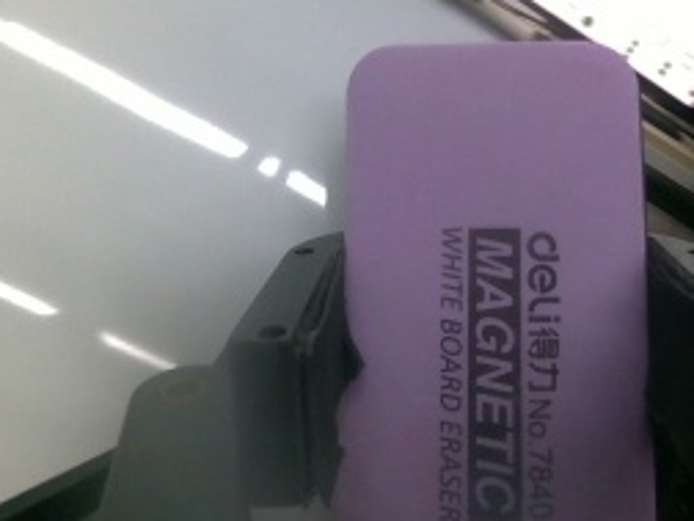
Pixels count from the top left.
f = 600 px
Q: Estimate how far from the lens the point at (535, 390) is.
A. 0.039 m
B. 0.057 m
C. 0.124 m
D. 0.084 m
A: D
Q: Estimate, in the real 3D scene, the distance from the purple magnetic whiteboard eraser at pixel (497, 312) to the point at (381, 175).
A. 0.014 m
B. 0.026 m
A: B
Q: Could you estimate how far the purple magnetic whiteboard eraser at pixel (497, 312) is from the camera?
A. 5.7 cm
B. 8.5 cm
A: B
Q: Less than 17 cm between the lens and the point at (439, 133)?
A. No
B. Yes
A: B
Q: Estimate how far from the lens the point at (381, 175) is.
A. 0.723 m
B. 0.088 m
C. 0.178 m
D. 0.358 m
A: B
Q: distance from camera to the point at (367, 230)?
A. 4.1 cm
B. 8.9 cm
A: B
